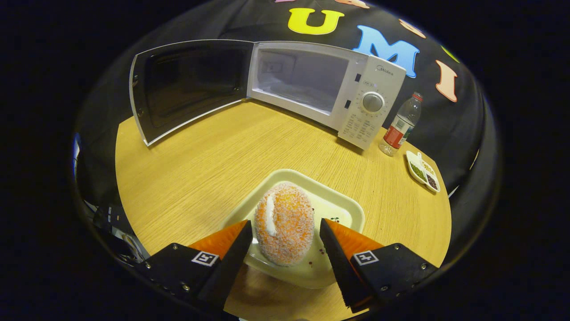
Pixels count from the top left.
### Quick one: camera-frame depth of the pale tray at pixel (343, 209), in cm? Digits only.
18.6

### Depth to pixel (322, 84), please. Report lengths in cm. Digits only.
29.6

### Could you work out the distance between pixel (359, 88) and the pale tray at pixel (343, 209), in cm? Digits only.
24.7

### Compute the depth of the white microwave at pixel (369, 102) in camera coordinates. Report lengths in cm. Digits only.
21.3

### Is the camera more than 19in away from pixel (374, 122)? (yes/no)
no

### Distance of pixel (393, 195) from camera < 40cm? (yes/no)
yes

